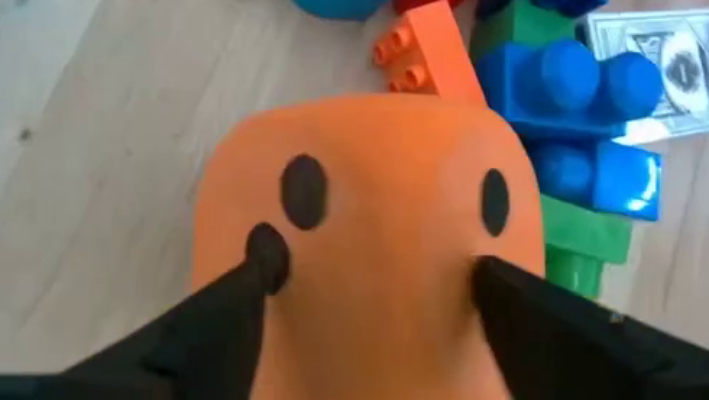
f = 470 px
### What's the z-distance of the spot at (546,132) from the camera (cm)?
Close to 20.0 centimeters.

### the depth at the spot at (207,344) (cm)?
6.9 centimeters.

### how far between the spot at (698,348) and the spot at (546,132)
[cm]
It comes to 14.4 centimeters.

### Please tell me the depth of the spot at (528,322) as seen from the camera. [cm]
About 8.5 centimeters.

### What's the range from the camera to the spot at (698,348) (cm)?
It's about 6.8 centimeters away.

